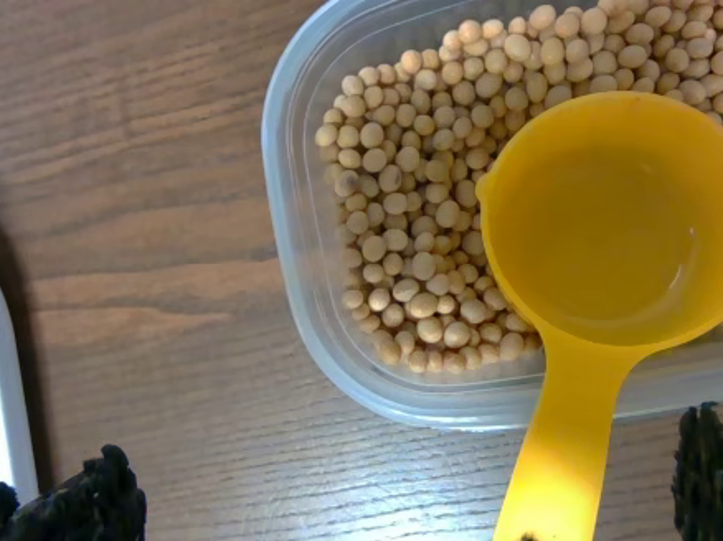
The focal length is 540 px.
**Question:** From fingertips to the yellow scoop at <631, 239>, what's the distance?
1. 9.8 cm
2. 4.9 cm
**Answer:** 1

